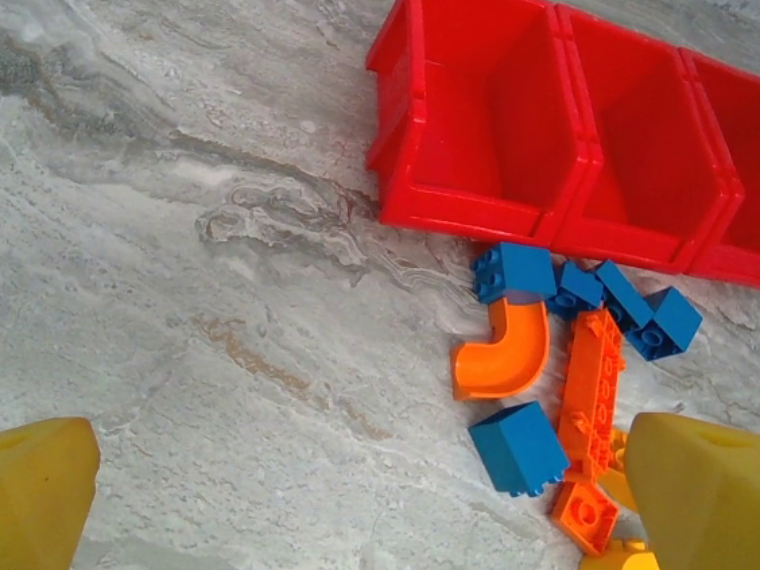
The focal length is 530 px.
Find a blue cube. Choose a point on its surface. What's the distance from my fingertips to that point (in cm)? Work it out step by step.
Where the fingertips would meet: pixel (358, 446), depth ≈ 9.3 cm
Blue cube: pixel (520, 446), depth ≈ 28.4 cm
Forward = object depth − fingertip depth = 28.4 − 9.3 = 19.1 cm
Right of the fingertips ≈ 9.0 cm
Down from the fingertips ≈ 7.3 cm
Straight-line distance = √(forward² + right² + down²) = √(19.1² + 9.0² + 7.3²) = 22.3 cm
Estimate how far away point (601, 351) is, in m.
0.325
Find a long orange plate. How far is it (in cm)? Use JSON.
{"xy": [592, 382], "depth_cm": 31.8}
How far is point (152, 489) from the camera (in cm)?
24.5
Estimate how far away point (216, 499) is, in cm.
25.2
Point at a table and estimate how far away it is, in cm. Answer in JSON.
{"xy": [116, 193], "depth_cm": 29.6}
